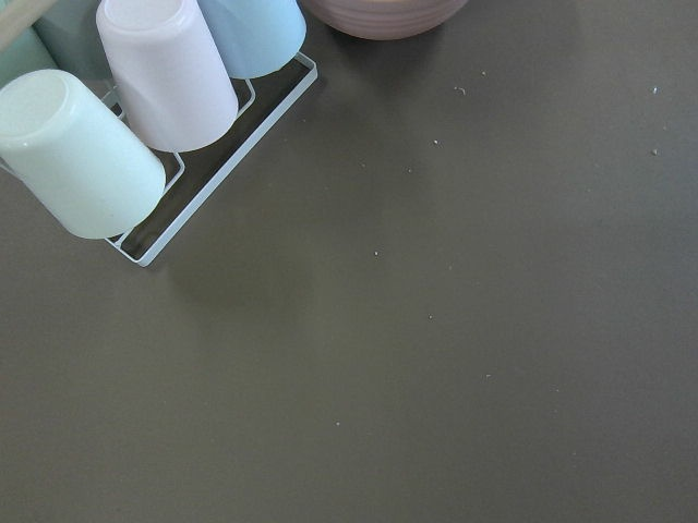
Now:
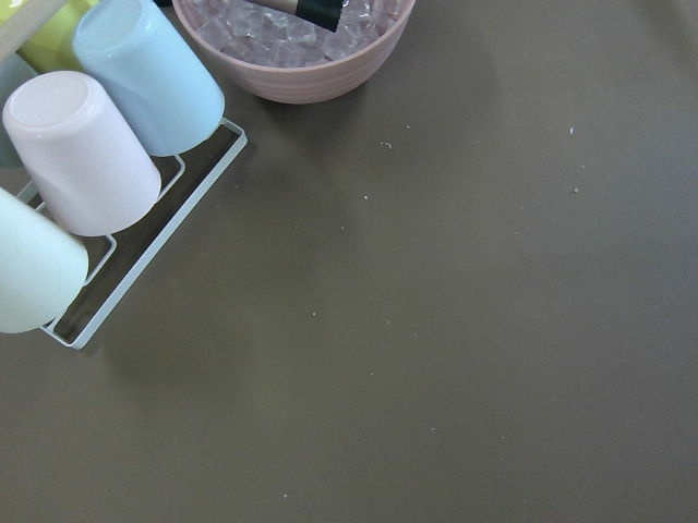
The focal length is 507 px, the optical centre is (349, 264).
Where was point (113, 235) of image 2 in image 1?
[184, 157]
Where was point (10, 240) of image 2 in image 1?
[98, 143]
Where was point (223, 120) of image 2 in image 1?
[298, 50]
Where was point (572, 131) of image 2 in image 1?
[655, 91]
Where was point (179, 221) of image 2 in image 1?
[246, 151]
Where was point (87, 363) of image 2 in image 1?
[151, 281]
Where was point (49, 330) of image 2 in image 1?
[117, 245]
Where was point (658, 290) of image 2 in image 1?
out of view
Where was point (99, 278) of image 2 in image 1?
[167, 199]
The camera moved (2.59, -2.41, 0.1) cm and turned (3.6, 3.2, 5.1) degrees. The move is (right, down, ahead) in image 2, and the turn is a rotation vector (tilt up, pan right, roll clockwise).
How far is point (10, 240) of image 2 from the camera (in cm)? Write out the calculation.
Match in image 1: (98, 143)
Lens distortion: small
Corrected for the turn = (98, 143) rotated by (-3.6, -3.2, -5.1) degrees = (56, 197)
Shift in x = 56 - 10 = 46 px
Pixels from centre = 56 - 349 = -293 px
Depth = (focal length · move right - pixels from centre · move ahead) / shift = (507 · 2.59 - (-293) · 0.1) / 46 = (1313.13 - (-29.3)) / 46 = 1342.43 / 46 = 29.2 cm
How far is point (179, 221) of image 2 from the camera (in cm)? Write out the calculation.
Match in image 1: (246, 151)
Lens distortion: small
Corrected for the turn = (246, 151) rotated by (-3.6, -3.2, -5.1) degrees = (209, 194)
Shift in x = 209 - 179 = 30 px
Pixels from centre = 209 - 349 = -140 px
Depth = (focal length · move right - pixels from centre · move ahead) / shift = (507 · 2.59 - (-140) · 0.1) / 30 = (1313.13 - (-14)) / 30 = 1327.13 / 30 = 44.2 cm
